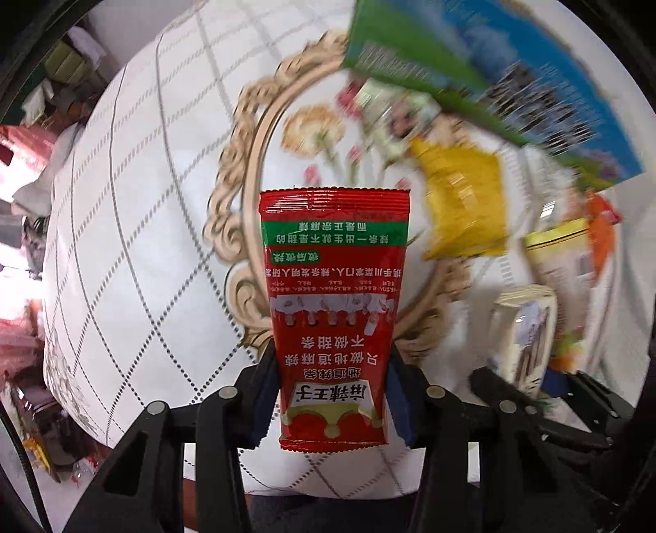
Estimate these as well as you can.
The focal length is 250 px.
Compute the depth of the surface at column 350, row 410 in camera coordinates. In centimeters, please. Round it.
about 10 cm

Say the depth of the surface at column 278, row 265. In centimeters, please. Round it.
about 9 cm

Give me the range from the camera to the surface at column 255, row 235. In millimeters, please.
about 144 mm

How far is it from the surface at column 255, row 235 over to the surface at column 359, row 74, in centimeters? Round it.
about 16 cm

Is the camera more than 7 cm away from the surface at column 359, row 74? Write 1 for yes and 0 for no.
1

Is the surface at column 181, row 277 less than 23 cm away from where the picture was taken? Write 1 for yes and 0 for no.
1

